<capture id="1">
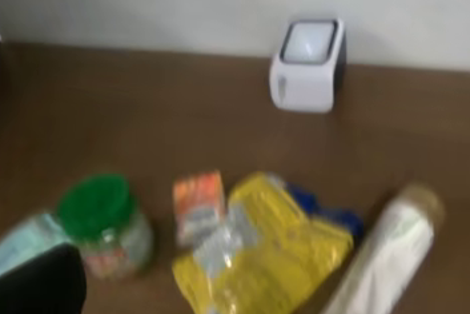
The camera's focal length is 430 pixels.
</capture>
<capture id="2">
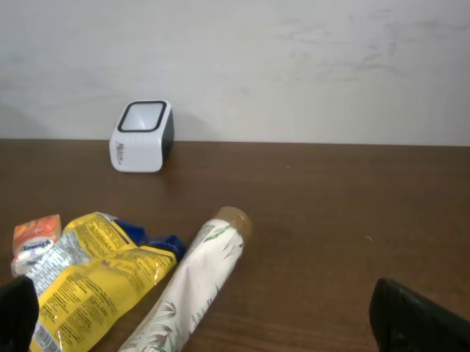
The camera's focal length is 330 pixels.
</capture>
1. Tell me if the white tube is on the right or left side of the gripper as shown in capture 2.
left
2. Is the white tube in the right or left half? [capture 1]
right
